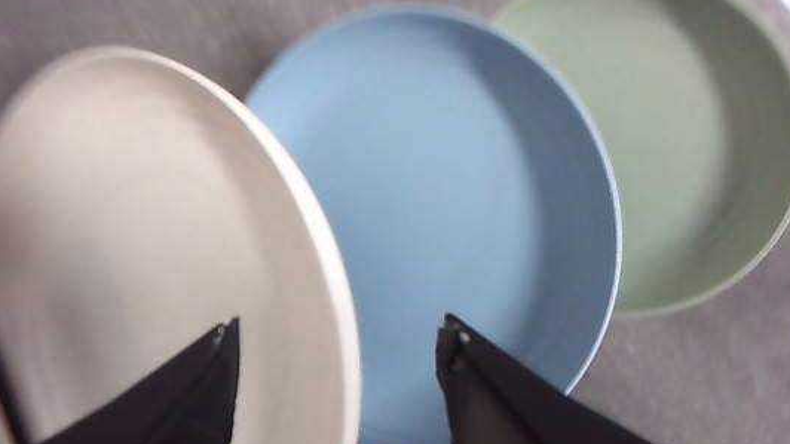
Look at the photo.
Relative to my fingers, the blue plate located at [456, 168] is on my right.
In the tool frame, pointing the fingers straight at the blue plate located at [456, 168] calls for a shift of 5.3 centimetres to the right and 2.1 centimetres down.
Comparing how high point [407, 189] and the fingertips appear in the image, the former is higher.
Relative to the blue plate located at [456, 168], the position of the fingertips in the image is lower.
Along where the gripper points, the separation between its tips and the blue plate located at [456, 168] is 17.8 centimetres.
